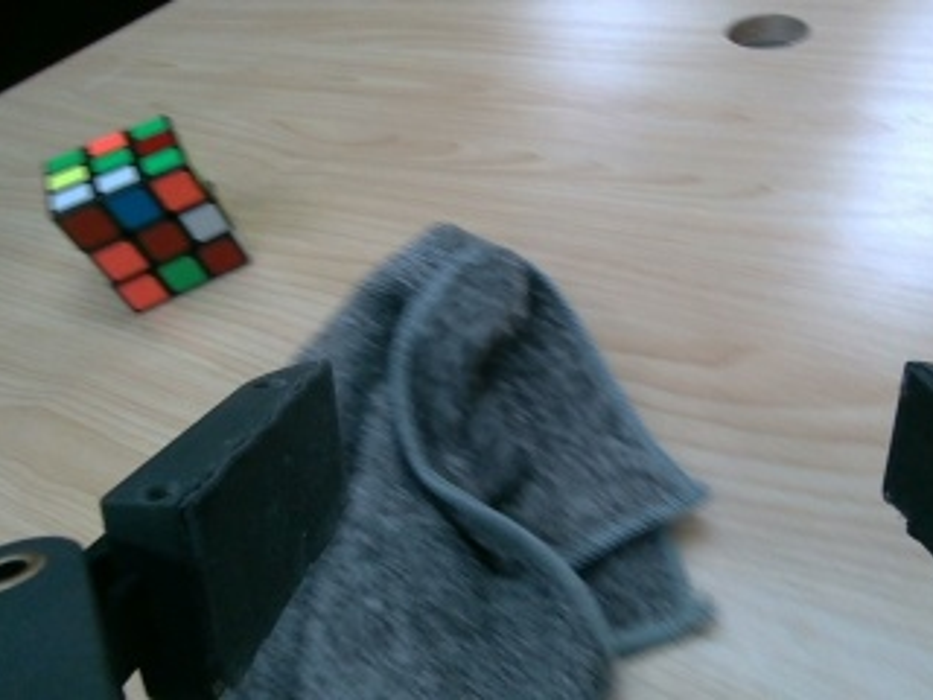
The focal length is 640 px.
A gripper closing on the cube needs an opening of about 5.7 centimeters.
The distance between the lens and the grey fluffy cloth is 18.1 centimeters.
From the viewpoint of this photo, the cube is 26.4 centimeters away.
